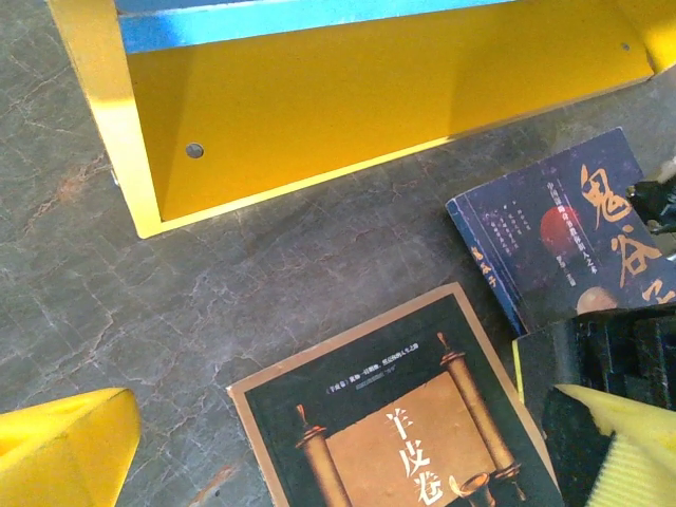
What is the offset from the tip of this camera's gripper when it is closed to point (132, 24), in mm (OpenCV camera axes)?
(-50, -91, 8)

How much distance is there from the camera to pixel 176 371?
0.21 metres

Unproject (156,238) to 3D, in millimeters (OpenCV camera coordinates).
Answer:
(-96, -9, 225)

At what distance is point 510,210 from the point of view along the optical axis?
10.64 inches

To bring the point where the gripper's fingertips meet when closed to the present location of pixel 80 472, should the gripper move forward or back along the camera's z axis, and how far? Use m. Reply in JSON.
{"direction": "back", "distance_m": 0.017}

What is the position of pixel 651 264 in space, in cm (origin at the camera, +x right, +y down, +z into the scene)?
(22.4, 0.7, 29.0)

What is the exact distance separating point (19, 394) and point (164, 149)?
0.14 meters

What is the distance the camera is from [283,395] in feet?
0.68

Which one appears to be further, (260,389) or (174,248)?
(174,248)

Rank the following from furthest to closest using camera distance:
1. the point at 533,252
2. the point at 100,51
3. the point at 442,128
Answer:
the point at 442,128 → the point at 533,252 → the point at 100,51

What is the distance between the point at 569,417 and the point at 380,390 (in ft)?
0.48

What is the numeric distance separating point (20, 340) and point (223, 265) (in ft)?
0.33

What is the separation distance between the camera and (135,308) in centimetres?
21.1

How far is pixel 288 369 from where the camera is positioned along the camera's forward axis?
211mm

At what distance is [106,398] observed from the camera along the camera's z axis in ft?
0.28

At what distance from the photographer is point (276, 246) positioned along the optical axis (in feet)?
0.80

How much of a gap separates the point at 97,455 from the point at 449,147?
11.41 inches

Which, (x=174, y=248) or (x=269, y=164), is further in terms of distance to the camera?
(x=269, y=164)

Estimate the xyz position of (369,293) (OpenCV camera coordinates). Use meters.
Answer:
(0.022, 0.023, 0.253)

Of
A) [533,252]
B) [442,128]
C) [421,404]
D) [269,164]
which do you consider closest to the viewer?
[421,404]

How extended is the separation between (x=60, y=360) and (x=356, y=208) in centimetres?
18.1

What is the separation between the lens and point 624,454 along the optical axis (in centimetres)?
6.7

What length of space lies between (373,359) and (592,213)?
18.8 centimetres

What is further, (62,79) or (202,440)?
(62,79)

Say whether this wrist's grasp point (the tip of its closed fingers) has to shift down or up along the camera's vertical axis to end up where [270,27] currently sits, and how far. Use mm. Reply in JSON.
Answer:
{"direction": "up", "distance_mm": 101}

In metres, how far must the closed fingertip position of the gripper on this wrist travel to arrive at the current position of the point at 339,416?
0.13

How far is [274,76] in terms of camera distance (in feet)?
0.87
